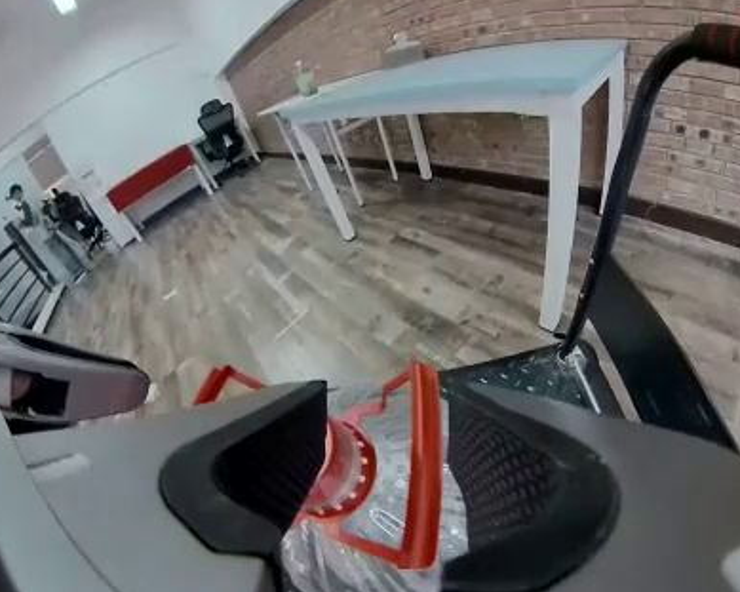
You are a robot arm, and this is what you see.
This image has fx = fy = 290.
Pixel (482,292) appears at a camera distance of 100.6 cm.
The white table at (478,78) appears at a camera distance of 43.5 cm.
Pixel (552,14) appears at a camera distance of 60.9 cm.
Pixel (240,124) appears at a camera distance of 351.2 cm.
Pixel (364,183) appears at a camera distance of 195.7 cm.
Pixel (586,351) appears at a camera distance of 56.0 cm.
